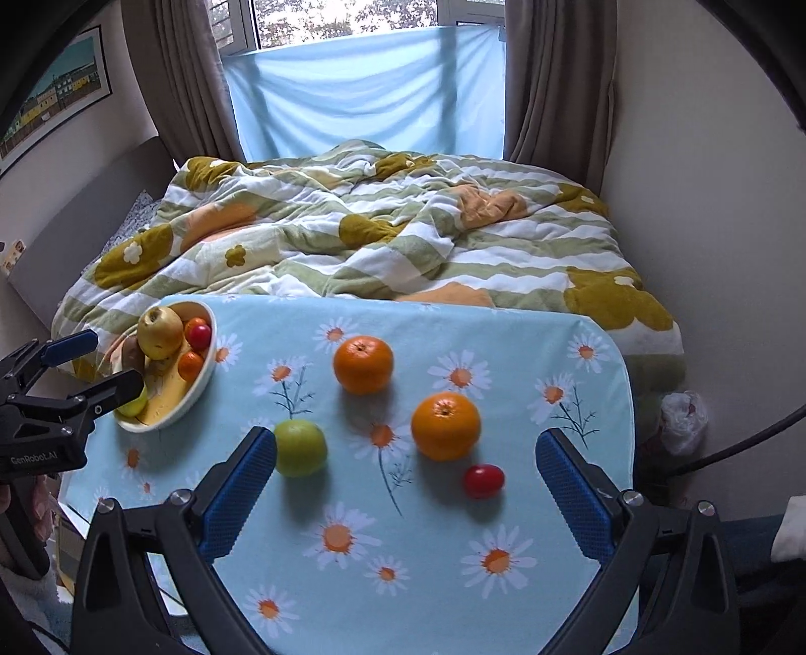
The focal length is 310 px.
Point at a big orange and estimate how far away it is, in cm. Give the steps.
Pixel: (446, 423)
Opposite edges: (413, 437), (479, 415)
Size in the image = √((479 − 413)² + (437 − 415)²) = 70 px
Real size ≈ 5.6 cm
Depth = focal length × real size / size in the image = 310 × 5.6 / 70 = 24.8 cm
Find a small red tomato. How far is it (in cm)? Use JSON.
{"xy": [482, 480], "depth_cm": 22.4}
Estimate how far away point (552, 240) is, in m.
0.710
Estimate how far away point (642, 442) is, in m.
0.511
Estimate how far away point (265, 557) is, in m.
0.207
